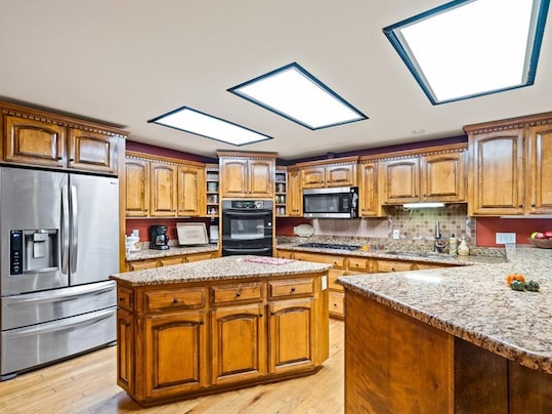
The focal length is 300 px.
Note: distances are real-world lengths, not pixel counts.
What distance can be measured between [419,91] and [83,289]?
3392mm

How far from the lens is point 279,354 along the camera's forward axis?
2.29 metres

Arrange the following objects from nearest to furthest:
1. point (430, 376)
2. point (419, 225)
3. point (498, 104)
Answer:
point (430, 376)
point (498, 104)
point (419, 225)

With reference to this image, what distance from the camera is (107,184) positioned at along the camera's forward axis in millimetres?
3110

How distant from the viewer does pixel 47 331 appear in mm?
2677

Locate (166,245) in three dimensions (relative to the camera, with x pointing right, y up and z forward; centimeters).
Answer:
(-147, -52, 412)

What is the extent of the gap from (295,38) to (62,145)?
244 centimetres

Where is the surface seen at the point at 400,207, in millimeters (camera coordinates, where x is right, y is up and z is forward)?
(1702, -7, 4002)

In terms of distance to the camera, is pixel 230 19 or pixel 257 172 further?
pixel 257 172

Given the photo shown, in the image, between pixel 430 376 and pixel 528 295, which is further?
pixel 528 295

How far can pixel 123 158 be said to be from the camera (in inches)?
129

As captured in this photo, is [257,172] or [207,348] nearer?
[207,348]

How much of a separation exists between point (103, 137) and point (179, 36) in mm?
1948

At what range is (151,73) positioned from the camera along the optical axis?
2.07m

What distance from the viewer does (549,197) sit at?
2.66 metres

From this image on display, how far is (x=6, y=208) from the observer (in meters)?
2.54

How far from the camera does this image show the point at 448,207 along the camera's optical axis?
3.64m

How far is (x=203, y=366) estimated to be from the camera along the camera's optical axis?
2105 millimetres

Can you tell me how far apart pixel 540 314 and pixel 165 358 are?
6.72 feet

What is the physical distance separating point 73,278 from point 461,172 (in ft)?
13.4

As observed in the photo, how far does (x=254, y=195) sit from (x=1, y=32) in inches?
123

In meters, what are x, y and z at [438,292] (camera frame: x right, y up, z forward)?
(0.66, -0.34, 1.18)

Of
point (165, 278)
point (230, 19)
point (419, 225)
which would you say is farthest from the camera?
point (419, 225)
